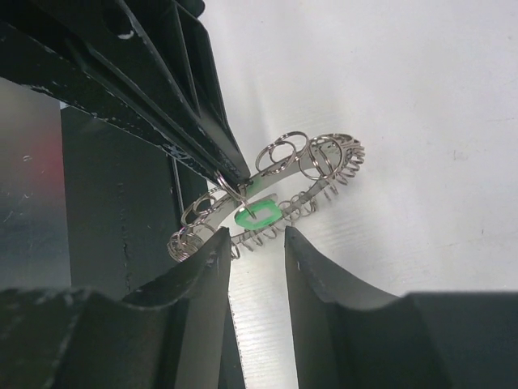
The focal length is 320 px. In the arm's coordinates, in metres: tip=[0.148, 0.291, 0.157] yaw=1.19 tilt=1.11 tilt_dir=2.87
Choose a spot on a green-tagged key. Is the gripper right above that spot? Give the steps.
Green-tagged key: pixel (267, 212)
Going straight down, the gripper lands at: (293, 251)
Error right in the picture ≈ 0.002 m
Error up in the picture ≈ 0.014 m
Picture right, in the arm's axes = (cos(yaw), sin(yaw)) = (cos(1.19), sin(1.19)) = (0.372, 0.928)
Picture up, in the arm's axes = (-sin(yaw), cos(yaw)) = (-0.928, 0.372)
Move = error right * picture right + error up * picture up = 0.002 * (0.372, 0.928) + 0.014 * (-0.928, 0.372) = (-0.012, 0.007) m
Target = tip + move = (0.148, 0.291) + (-0.012, 0.007) = (0.136, 0.298) m
Distance to move = sqrt((-0.012)^2 + 0.007^2) = 0.014 m
Lined up (within 0.02 m)? 0.014 < 0.02, so yes
